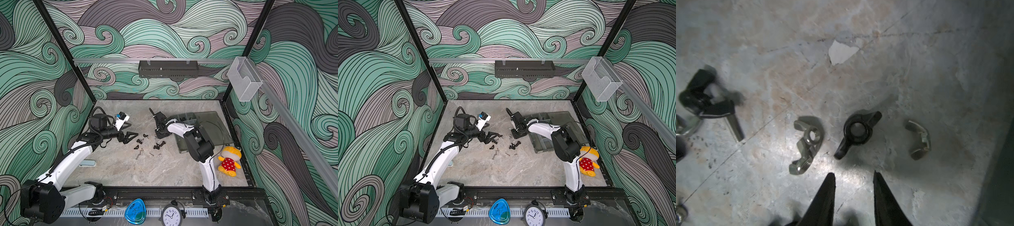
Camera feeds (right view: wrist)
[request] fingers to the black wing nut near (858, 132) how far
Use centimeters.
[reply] 3.1 cm.
